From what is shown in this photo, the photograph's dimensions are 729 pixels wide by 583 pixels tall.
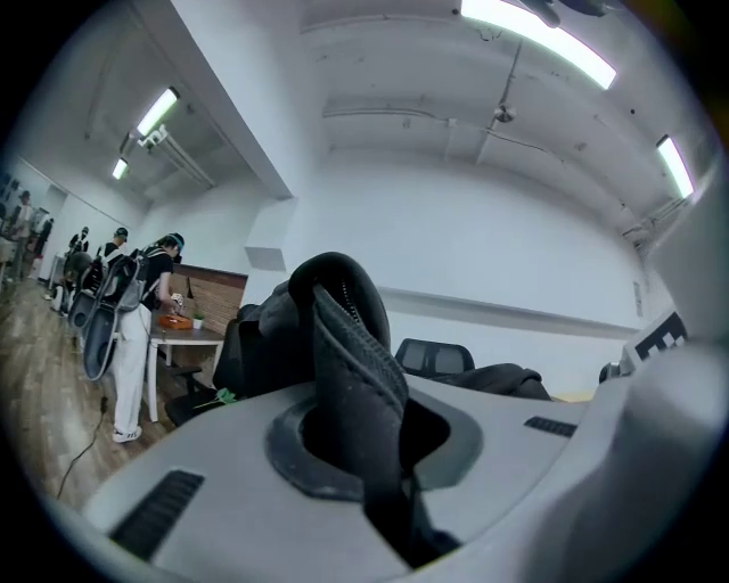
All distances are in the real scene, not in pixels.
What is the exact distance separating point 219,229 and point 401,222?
196.4 cm

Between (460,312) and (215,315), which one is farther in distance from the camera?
(215,315)

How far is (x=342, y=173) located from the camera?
1459 millimetres

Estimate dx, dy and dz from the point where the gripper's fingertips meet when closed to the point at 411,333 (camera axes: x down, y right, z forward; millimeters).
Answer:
(263, 334, 1082)

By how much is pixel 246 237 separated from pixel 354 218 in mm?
1096

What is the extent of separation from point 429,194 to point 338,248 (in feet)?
2.95

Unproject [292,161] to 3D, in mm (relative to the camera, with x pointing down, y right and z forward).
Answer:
(-1000, -561, 1098)

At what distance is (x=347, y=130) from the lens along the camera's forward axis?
1356mm

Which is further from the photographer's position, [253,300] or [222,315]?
[222,315]

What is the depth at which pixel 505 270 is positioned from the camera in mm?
1069

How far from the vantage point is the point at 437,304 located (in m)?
1.22

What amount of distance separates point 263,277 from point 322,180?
105.4 cm

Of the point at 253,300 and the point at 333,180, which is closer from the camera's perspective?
the point at 253,300

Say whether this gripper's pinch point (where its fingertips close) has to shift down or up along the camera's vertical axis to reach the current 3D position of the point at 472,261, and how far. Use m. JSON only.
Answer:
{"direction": "up", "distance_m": 0.256}

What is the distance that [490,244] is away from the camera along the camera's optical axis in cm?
113.1

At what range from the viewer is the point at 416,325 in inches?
47.29

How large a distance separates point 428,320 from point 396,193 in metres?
1.07

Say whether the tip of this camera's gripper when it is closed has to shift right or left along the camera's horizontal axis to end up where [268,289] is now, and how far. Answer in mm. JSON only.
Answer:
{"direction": "left", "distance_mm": 750}

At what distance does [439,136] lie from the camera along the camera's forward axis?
1236mm

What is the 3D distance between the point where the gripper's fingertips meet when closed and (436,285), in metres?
1.12

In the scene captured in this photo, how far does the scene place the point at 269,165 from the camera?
936mm

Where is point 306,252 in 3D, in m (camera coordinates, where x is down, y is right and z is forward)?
(-0.290, -0.447, 1.289)

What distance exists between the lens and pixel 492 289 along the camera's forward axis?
105.2 cm

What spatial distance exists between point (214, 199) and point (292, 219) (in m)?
1.69

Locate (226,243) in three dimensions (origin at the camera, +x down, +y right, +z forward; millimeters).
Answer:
(-486, -1451, 1491)
